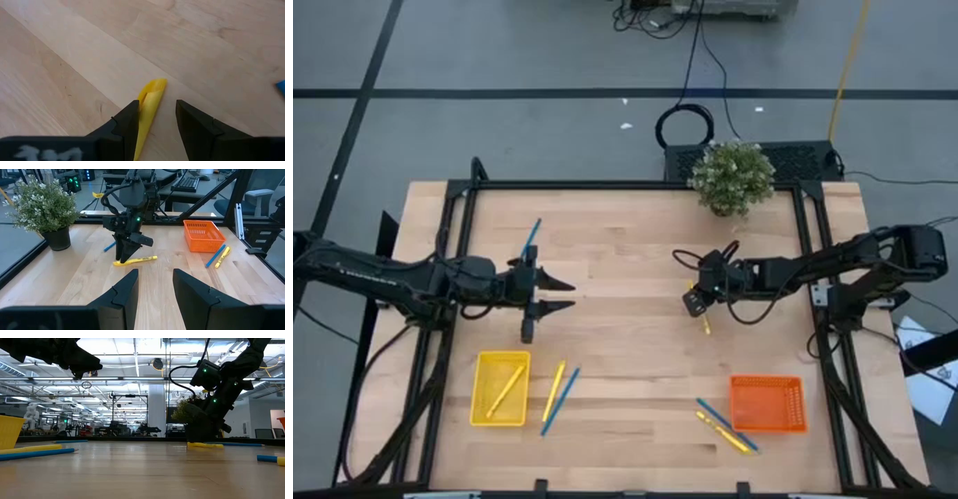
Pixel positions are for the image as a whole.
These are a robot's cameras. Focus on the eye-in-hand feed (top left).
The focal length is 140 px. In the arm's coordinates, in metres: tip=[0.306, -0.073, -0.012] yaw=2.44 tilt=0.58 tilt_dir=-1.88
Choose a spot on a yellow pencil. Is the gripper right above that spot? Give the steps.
Yellow pencil: at (149, 105)
Where the gripper would land: (157, 105)
Offset right in the picture ~ -0.005 m
Offset up in the picture ~ 0.000 m
Picture right, in the arm's axes = (cos(yaw), sin(yaw)) = (cos(2.44), sin(2.44)) = (-0.764, 0.645)
Picture up, in the arm's axes = (-sin(yaw), cos(yaw)) = (-0.645, -0.764)
Move = offset right * picture right + offset up * picture up = -0.005 * (-0.764, 0.645) + 0.000 * (-0.645, -0.764) = (0.004, -0.003) m
Goal = tip + move = (0.306, -0.073) + (0.004, -0.003) = (0.310, -0.076) m
Distance to move = sqrt(0.004**2 + (-0.003)**2) = 0.005 m
Lined up (within 0.02 m)? 0.005 < 0.02, so yes
